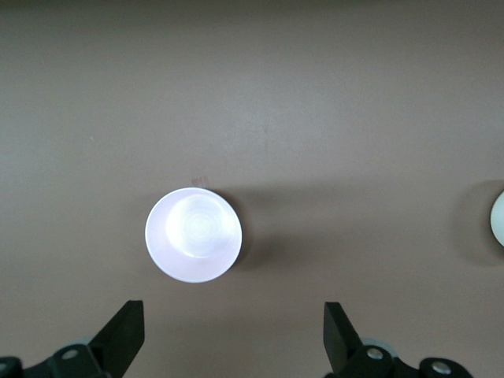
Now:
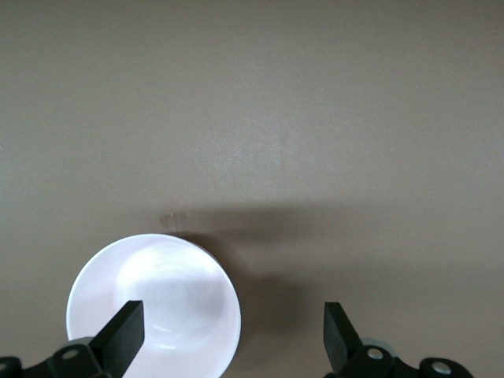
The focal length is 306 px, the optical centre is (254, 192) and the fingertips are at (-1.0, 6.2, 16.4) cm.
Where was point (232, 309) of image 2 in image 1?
[237, 233]
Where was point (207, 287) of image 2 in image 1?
[222, 223]
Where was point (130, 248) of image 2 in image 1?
[176, 197]
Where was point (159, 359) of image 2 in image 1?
[195, 263]
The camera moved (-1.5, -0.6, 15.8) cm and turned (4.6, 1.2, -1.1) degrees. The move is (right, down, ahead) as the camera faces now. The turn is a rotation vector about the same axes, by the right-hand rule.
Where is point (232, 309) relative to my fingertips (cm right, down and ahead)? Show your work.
Same point in image 1: (237, 233)
Lens distortion: small
Without the rotation = (237, 233) rotated by (-4.6, -1.2, 1.1) degrees = (229, 258)
Shift in y = 258 - 309 = -51 px
Pixels from centre = 258 - 192 = 66 px
Depth = (focal length · move down - pixels from centre · move ahead) / shift = (306 · (-0.6) - 66 · 15.8) / (-51) = (-183.6 - 1042.8) / (-51) = -1226.4 / (-51) = 24.0 cm
Right of the camera = (x - centre x) · depth / focal length = (232 - 254) · 24.0 / 306 = -1.7 cm
Down from the camera = (y - centre y) · depth / focal length = (309 - 192) · 24.0 / 306 = 9.2 cm
Offset = (right, down, depth) - fingertips = (-1.7, 9.2, 24.0) - (-1.0, 6.2, 16.4) = (-0.7, 3.0, 7.6) cm
Between the fingers? no
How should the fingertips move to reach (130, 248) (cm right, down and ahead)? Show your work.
Same point in image 1: (176, 197)
Lens distortion: small
Without the rotation = (176, 197) rotated by (-4.6, -1.2, 1.1) degrees = (168, 220)
Shift in x = 168 - 130 = 38 px
Pixels from centre = 168 - 254 = -86 px
Depth = (focal length · move right - pixels from centre · move ahead) / shift = (306 · (-1.5) - (-86) · 15.8) / 38 = (-459 - (-1358.8)) / 38 = 899.8 / 38 = 23.7 cm
Right of the camera = (x - centre x) · depth / focal length = (130 - 254) · 23.7 / 306 = -9.6 cm
Down from the camera = (y - centre y) · depth / focal length = (248 - 192) · 23.7 / 306 = 4.3 cm
Offset = (right, down, depth) - fingertips = (-9.6, 4.3, 23.7) - (-1.0, 6.2, 16.4) = (-8.6, -1.9, 7.3) cm
Between the fingers? no
